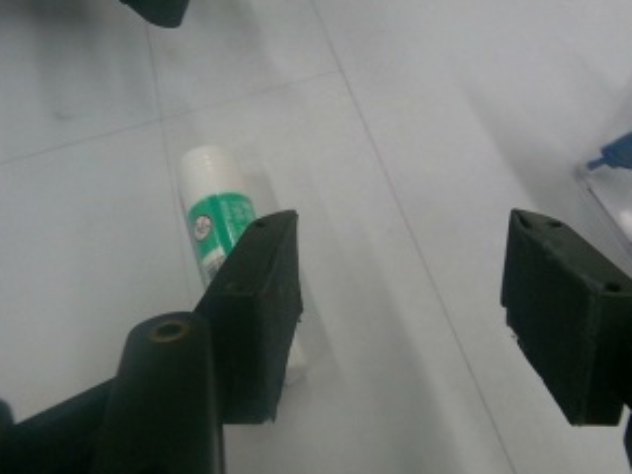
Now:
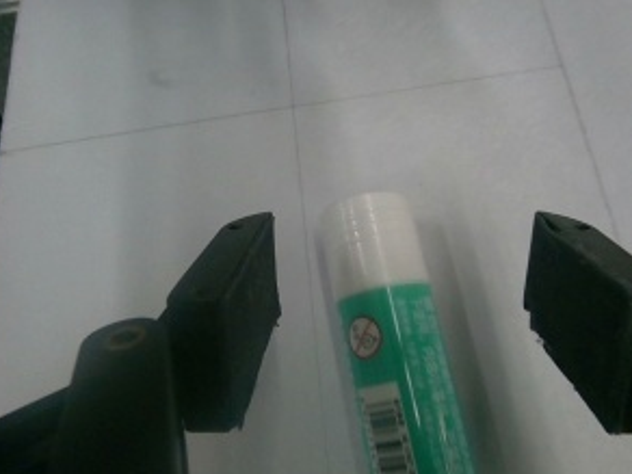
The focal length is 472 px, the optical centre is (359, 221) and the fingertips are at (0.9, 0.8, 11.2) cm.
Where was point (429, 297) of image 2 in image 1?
[247, 202]
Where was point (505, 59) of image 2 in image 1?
[304, 71]
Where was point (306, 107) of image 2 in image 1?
[170, 119]
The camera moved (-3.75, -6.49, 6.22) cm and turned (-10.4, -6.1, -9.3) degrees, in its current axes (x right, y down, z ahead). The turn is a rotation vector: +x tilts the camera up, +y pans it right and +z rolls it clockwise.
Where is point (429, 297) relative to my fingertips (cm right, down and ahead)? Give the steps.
Match in image 1: (247, 202)
Lens distortion: small
Without the rotation = (247, 202) rotated by (10.4, 6.1, 9.3) degrees = (308, 102)
Disparity in y = 102 - 297 = -195 px
Pixels from centre = 102 - 221 = -119 px
Depth = (focal length · move down - pixels from centre · move ahead) / disparity = (472 · (-6.49) - (-119) · 6.22) / (-195) = (-3063.28 - (-740.18)) / (-195) = -2323.1 / (-195) = 11.9 cm
Right of the camera = (x - centre x) · depth / focal length = (429 - 359) · 11.9 / 472 = 1.8 cm
Down from the camera = (y - centre y) · depth / focal length = (297 - 221) · 11.9 / 472 = 1.9 cm
Offset = (right, down, depth) - fingertips = (1.8, 1.9, 11.9) - (0.9, 0.8, 11.2) = (0.9, 1.1, 0.7) cm
Between the fingers? maybe
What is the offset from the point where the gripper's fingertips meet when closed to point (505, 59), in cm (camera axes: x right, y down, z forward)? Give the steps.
Match in image 1: (304, 71)
Lens distortion: small
Without the rotation = (304, 71) rotated by (10.4, 6.1, 9.3) degrees = (386, -33)
Disparity in x = 386 - 505 = -119 px
Pixels from centre = 386 - 359 = 27 px
Depth = (focal length · move right - pixels from centre · move ahead) / disparity = (472 · (-3.75) - 27 · 6.22) / (-119) = (-1770 - 167.94) / (-119) = -1937.94 / (-119) = 16.3 cm
Right of the camera = (x - centre x) · depth / focal length = (505 - 359) · 16.3 / 472 = 5.0 cm
Down from the camera = (y - centre y) · depth / focal length = (59 - 221) · 16.3 / 472 = -5.6 cm
Offset = (right, down, depth) - fingertips = (5.0, -5.6, 16.3) - (0.9, 0.8, 11.2) = (4.1, -6.4, 5.1) cm
Between the fingers? no
